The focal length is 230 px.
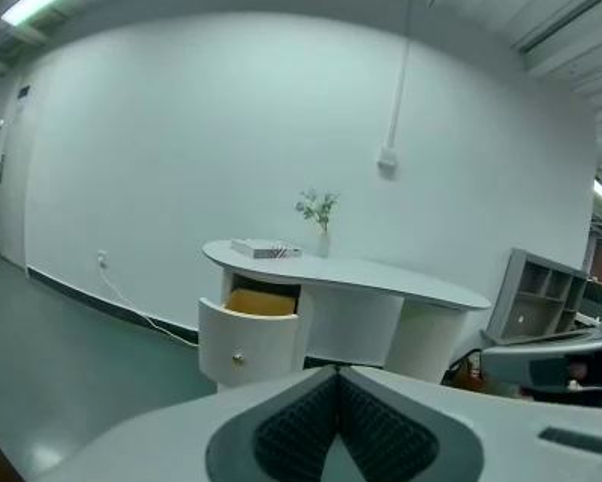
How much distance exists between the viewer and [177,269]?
4.349 feet

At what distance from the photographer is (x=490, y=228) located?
1.157 metres

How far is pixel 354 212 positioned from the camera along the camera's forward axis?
47.89 inches

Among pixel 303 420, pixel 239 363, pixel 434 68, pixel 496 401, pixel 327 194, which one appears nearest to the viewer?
pixel 496 401

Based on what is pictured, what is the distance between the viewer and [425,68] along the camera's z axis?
3.629ft

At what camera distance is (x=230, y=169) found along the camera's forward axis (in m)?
1.250

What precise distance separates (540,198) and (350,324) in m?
1.633

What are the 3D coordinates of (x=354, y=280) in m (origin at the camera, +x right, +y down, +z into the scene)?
(0.181, 0.134, 0.750)

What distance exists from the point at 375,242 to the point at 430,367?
70.0cm

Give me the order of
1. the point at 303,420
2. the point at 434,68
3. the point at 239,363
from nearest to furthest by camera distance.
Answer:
the point at 303,420
the point at 239,363
the point at 434,68

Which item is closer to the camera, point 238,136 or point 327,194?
point 327,194

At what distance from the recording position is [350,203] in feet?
3.984

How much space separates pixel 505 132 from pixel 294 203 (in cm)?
148.1

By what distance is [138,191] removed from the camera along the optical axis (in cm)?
130.6

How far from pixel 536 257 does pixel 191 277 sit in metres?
2.184

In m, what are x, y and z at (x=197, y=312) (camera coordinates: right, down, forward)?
(-0.651, 0.432, 1.340)

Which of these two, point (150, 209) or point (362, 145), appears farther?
point (150, 209)

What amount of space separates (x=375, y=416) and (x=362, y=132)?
4.370 ft

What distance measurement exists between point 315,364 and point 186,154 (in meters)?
1.471

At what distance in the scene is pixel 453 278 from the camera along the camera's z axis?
1.200 meters

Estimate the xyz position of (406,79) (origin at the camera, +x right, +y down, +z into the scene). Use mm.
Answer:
(593, -982, 1125)

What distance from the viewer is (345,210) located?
48.02 inches

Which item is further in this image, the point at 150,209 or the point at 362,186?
the point at 150,209
